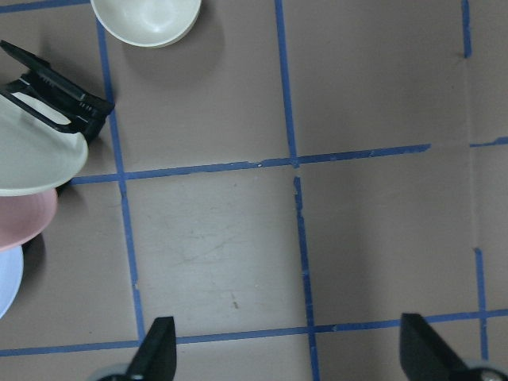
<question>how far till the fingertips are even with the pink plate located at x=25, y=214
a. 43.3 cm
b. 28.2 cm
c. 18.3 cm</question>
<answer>b. 28.2 cm</answer>
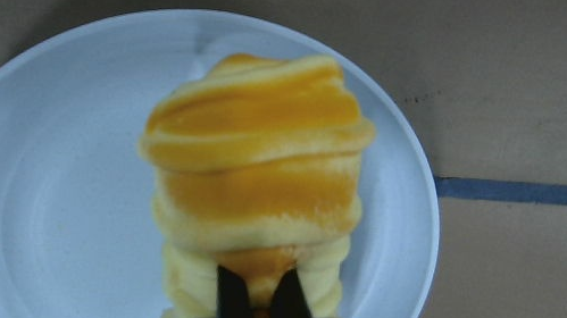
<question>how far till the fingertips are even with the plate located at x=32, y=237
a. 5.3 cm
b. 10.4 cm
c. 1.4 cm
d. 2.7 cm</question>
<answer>a. 5.3 cm</answer>
